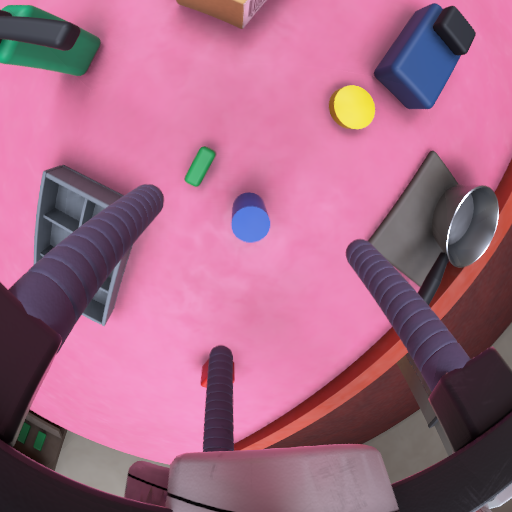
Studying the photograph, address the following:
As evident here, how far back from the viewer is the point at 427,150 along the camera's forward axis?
0.241m

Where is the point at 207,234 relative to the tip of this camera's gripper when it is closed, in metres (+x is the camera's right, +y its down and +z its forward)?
(-0.050, -0.036, 0.140)

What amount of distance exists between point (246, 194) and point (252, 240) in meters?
0.055

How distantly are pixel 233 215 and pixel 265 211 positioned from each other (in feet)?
0.096

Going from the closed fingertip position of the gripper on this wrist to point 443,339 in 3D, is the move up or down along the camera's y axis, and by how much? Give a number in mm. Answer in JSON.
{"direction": "down", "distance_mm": 17}

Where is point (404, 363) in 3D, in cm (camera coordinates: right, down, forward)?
(60.9, 44.1, 81.1)

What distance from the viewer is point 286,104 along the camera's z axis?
0.709 ft

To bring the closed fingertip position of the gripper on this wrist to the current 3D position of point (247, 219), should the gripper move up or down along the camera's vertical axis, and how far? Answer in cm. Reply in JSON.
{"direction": "up", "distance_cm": 4.4}

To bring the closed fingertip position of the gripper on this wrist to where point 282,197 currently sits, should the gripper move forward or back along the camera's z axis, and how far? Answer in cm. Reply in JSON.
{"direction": "forward", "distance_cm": 12.5}

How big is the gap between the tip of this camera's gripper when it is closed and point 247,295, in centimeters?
19.1

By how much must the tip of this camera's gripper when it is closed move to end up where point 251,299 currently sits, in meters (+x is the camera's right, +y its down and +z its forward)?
(0.000, 0.049, 0.190)

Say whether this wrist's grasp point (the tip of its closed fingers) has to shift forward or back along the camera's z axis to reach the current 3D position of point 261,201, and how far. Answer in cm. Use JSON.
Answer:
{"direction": "forward", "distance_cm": 10.6}

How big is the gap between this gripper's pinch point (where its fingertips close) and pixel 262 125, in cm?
16.8

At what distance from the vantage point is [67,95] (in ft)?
0.591

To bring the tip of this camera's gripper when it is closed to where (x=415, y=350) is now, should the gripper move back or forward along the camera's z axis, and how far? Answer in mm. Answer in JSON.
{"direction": "back", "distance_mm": 73}

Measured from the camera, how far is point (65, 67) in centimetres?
13.3

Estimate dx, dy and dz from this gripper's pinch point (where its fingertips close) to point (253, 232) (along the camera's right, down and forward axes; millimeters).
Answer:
(4, -32, 87)

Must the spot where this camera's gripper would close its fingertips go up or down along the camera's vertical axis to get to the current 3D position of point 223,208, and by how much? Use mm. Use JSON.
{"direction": "up", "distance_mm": 63}

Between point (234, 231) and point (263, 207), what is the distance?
0.036 m

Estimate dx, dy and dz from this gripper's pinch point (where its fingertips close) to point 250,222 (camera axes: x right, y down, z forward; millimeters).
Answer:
(2, -41, 82)
